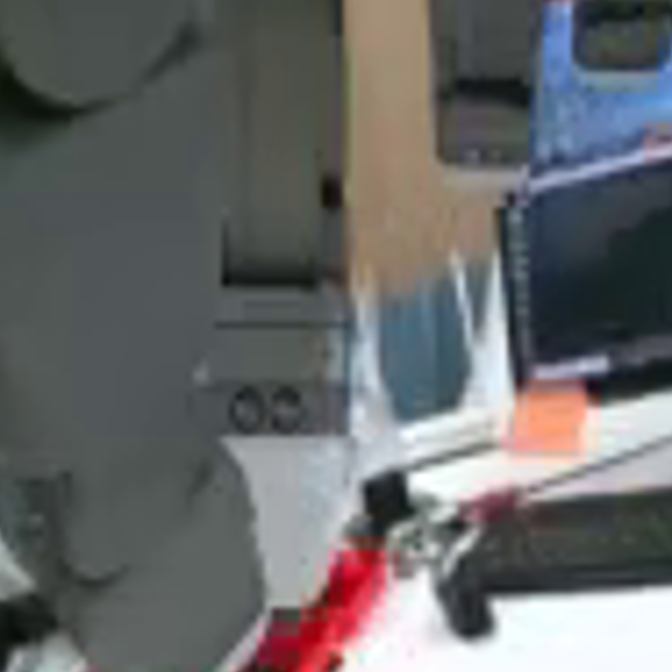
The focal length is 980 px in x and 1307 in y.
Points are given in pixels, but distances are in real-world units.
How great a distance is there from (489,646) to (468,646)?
1.8cm

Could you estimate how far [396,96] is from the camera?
283.2 cm

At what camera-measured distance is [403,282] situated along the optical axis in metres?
2.86

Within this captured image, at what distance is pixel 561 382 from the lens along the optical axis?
0.98m

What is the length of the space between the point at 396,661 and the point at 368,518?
0.27 meters

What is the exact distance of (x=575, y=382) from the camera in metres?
0.97

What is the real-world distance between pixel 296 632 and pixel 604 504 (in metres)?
0.30

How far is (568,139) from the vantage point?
0.97 metres

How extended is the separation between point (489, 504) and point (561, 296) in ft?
0.58

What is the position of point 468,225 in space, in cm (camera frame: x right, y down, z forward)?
(38.0, -23.9, 277.8)

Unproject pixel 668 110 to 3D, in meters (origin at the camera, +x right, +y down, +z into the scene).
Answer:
(0.323, -0.165, 0.923)

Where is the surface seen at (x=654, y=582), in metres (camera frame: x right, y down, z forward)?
(0.247, 0.144, 0.742)

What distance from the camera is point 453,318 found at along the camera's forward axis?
2568 millimetres

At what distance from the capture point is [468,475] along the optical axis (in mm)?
1186

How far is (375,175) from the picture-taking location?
2878mm

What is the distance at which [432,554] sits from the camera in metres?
0.93
